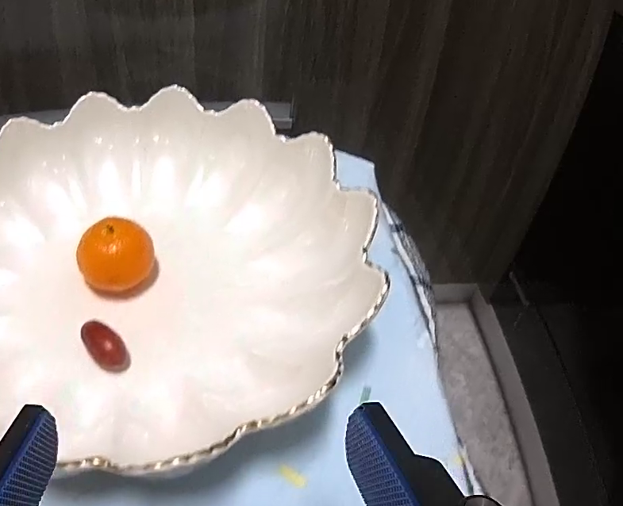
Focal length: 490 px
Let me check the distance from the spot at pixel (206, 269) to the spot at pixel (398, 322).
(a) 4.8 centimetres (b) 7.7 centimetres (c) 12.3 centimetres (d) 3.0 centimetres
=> c
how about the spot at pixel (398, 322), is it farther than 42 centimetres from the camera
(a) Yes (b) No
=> b
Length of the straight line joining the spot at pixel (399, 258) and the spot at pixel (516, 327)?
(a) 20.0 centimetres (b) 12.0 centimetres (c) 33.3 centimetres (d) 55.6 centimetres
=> d
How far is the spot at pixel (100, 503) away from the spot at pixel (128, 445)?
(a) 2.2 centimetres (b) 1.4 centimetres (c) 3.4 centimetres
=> c
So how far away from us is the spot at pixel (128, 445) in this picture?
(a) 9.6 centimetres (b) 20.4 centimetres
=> b
